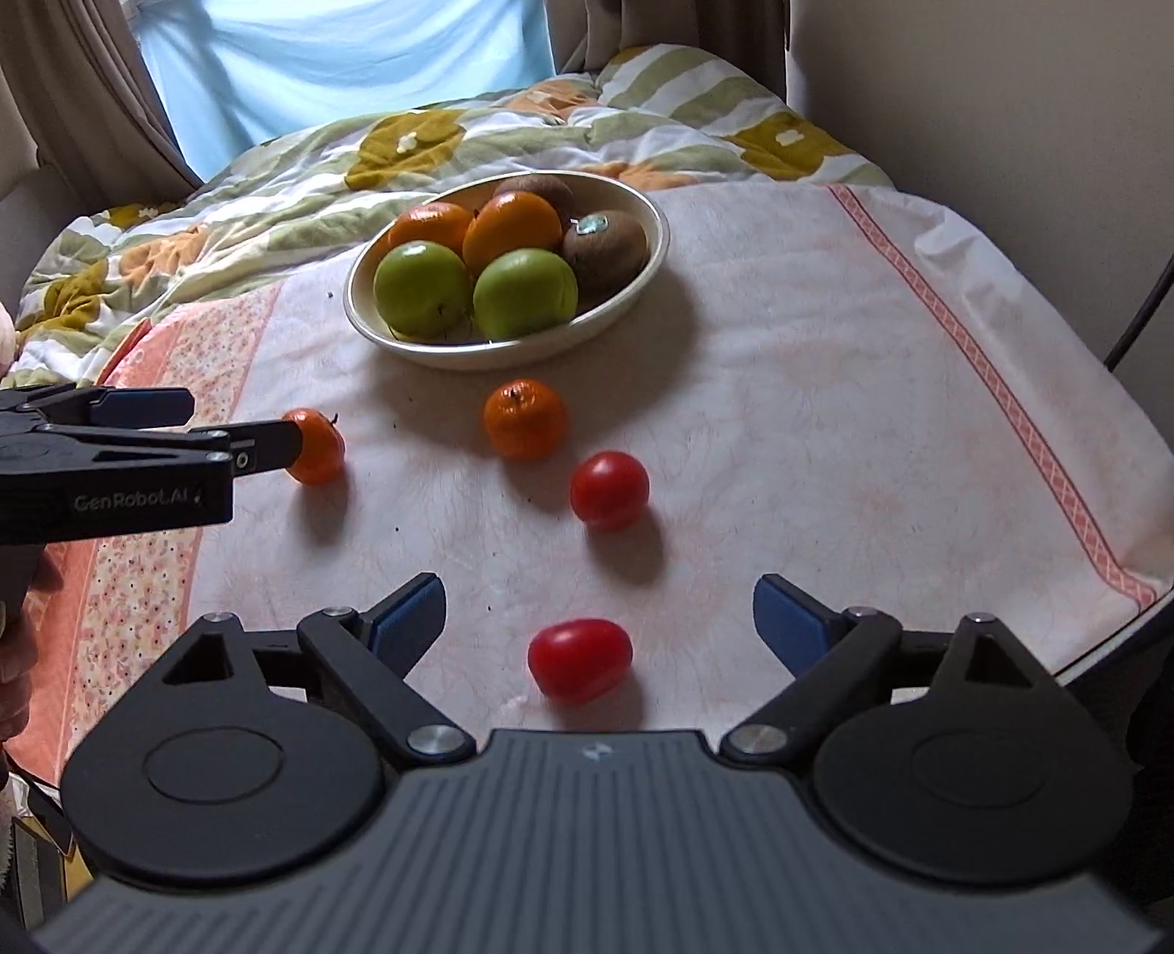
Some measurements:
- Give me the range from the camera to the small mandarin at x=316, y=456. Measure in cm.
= 23.9
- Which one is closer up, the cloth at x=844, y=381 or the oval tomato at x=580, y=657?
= oval tomato
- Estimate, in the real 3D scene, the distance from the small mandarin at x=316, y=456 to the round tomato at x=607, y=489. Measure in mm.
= 142
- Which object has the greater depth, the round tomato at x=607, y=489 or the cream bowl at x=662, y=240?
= cream bowl
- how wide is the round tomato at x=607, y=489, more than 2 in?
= no
